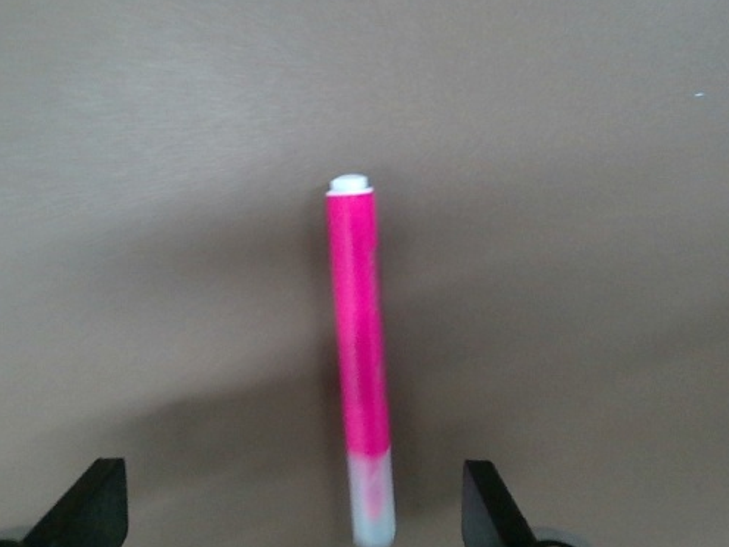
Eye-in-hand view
Prompt: Tell me the along-axis distance from the gripper's tips to the marker. Use millimetres.
Response: The forward offset of the marker from the gripper's fingertips along the gripper's axis is 24 mm.

Prompt: need to line up on the marker, how much each way
Use millimetres.
Response: Pointing the fingers straight at the marker calls for a shift of 20 mm right and 29 mm up.

